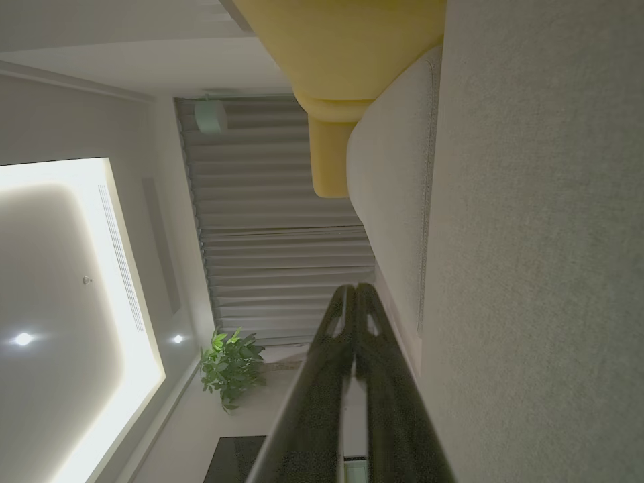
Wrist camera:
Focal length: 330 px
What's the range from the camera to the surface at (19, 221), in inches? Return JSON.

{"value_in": 87.7}

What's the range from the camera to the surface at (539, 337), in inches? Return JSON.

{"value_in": 6.5}

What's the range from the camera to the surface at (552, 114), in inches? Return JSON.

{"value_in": 6.3}

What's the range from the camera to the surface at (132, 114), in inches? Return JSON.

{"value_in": 130.5}

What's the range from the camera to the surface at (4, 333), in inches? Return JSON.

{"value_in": 81.7}

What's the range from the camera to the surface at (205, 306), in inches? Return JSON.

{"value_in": 166.4}

